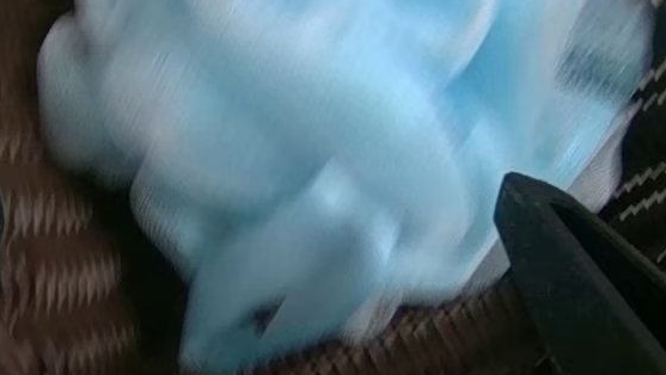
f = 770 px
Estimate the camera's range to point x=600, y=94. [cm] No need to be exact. 21
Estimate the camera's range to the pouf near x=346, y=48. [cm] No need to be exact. 16
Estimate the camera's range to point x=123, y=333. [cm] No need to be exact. 21
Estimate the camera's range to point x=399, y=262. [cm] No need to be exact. 17
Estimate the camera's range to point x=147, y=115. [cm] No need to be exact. 17
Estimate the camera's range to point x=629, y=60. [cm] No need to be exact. 21
